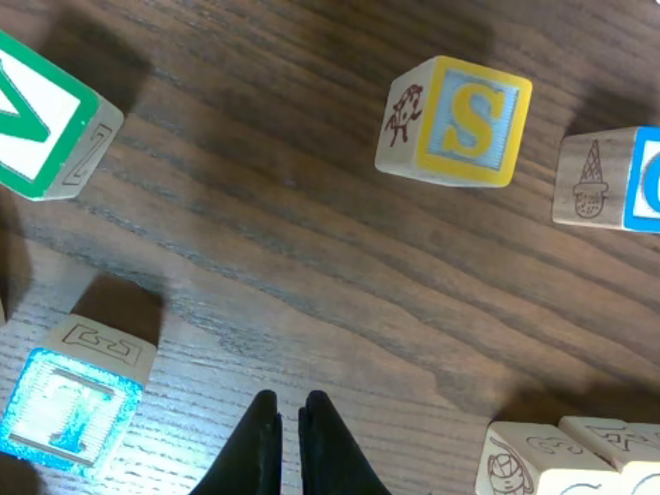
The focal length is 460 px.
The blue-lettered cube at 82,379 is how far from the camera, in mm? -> 117 millimetres
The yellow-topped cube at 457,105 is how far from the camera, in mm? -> 122 millimetres
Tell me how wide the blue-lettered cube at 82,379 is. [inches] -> 1 inch
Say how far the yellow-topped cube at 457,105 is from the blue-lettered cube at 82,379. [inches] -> 5 inches
